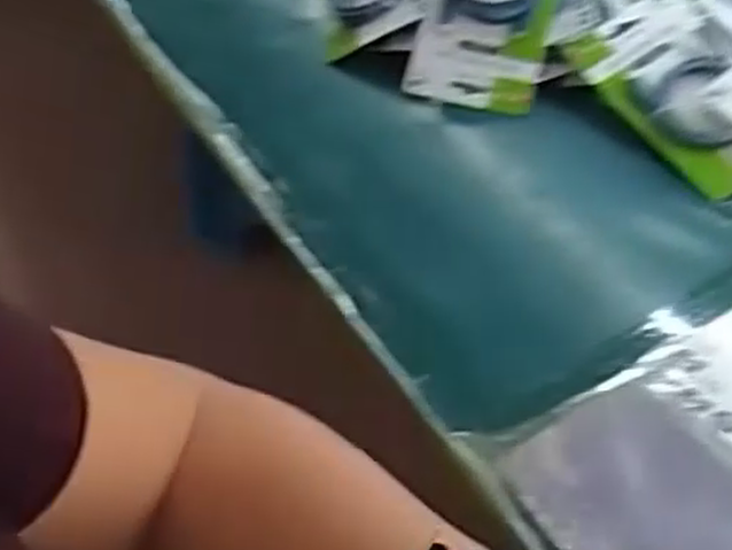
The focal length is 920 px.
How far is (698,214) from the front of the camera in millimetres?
619

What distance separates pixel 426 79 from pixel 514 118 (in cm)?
7.8

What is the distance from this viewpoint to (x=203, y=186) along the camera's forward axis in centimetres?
225.0

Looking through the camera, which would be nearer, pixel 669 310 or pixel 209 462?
pixel 209 462

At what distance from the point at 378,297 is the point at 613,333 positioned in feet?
0.48

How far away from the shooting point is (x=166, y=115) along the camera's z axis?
6.901 ft

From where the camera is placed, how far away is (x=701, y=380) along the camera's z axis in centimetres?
51.1

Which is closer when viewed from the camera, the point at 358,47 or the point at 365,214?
the point at 365,214

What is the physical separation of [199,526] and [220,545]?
0.43 inches

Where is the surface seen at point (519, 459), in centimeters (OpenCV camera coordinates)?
(8.2, 9.8, 48.3)

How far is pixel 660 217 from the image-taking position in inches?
24.50

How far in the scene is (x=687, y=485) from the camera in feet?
1.53

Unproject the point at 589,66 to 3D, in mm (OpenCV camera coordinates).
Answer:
(174, -162, 696)

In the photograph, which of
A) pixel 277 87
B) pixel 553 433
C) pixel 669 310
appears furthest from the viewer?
pixel 277 87

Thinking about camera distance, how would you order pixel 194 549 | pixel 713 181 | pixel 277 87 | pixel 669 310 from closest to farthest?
1. pixel 194 549
2. pixel 669 310
3. pixel 713 181
4. pixel 277 87

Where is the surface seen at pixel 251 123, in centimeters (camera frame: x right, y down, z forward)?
(-8.8, -11.9, 72.6)

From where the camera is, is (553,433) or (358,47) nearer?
(553,433)

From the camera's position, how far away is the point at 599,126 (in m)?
0.69

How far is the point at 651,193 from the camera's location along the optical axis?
2.101ft

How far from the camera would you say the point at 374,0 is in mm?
787

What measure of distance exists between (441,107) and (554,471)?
1.126 ft

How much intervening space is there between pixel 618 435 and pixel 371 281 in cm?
18.2

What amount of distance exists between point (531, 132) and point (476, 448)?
11.98 inches
